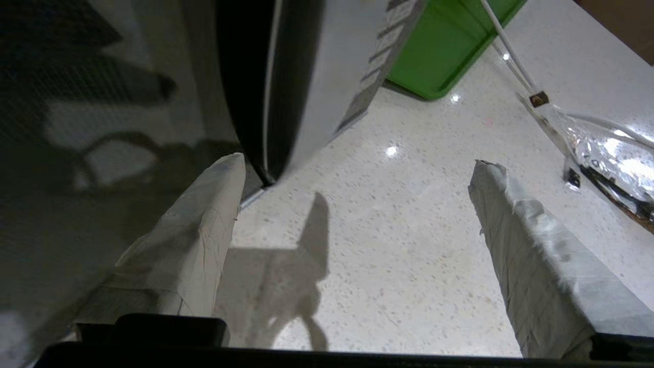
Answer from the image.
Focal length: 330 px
the spot at (392,278)/the green tray seen at (444,46) farther from lens:
the green tray seen at (444,46)
the spot at (413,290) distance to camera:
11.3 in
the spot at (422,280) → the green tray seen at (444,46) length:
12.1 in
the spot at (546,265)/the spot at (561,133) closer to camera:
the spot at (546,265)
